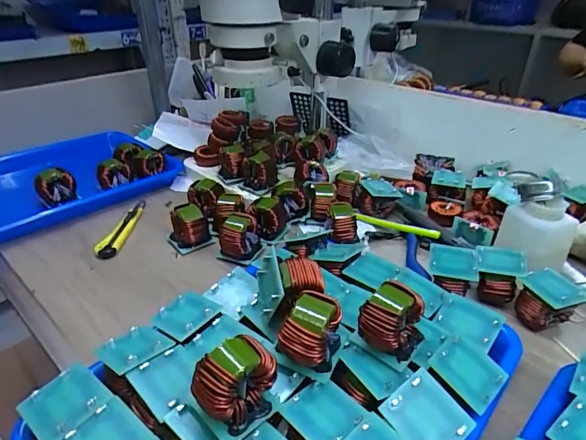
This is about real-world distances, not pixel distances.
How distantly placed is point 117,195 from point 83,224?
2.80 inches

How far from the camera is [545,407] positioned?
0.295 m

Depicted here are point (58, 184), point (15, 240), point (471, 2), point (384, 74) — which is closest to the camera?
point (15, 240)

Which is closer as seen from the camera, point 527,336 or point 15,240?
point 527,336

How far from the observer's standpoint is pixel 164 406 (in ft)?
0.890

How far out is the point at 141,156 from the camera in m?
0.664

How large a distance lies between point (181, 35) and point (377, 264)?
1.494 m

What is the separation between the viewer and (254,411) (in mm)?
258

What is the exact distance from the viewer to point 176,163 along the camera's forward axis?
0.691m

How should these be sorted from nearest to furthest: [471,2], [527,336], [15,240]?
[527,336] → [15,240] → [471,2]

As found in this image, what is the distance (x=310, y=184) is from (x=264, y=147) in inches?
3.68

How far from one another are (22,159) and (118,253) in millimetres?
361

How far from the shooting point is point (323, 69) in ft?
2.145

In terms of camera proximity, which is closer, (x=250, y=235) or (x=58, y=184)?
(x=250, y=235)

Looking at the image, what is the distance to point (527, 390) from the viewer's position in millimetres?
344

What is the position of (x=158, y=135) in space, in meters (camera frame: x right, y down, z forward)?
(-0.235, -0.147, 0.713)

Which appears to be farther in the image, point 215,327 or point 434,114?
point 434,114

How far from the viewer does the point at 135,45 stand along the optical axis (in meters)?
1.558

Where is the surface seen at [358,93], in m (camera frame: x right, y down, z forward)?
(0.118, -0.226, 0.733)

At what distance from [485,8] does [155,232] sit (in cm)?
202.0

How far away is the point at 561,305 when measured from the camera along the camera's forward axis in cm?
36.8

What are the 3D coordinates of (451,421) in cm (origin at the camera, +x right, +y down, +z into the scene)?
(10.3, 13.0, 26.6)

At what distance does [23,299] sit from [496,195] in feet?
1.877
